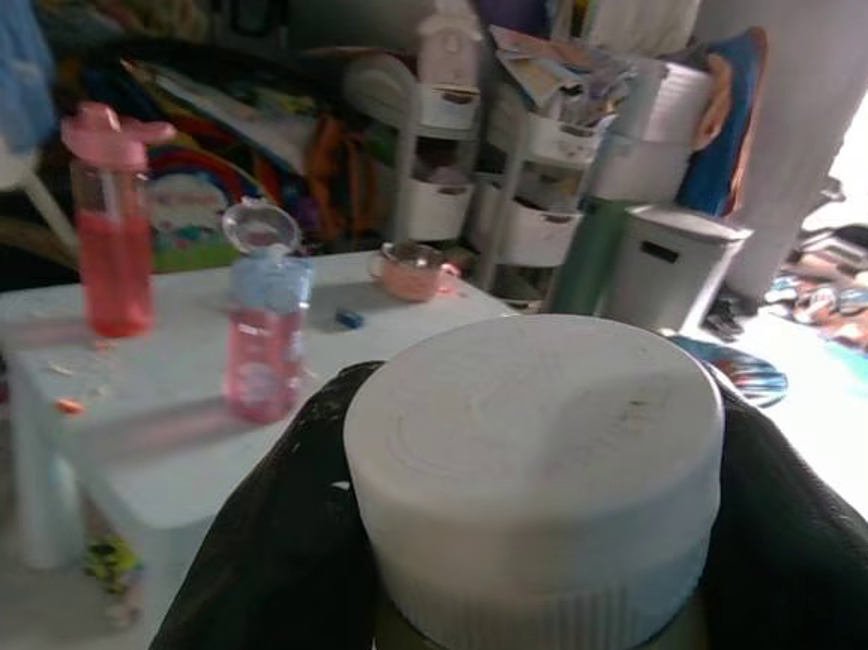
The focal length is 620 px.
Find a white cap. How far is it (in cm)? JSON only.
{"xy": [535, 457], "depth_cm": 5.8}
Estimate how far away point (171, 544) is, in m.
0.55
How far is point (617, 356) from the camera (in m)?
0.07
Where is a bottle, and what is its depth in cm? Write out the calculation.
Pixel: (108, 168)
Edge pixels: (95, 330), (119, 118)
Span in the image = sqrt((119 - 95)^2 + (330 - 118)^2) = 213 px
True span ≈ 25.8 cm
Distance = focal length * true span / span in the image = 620 * 25.8 / 213 = 75.1 cm
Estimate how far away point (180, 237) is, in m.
1.18
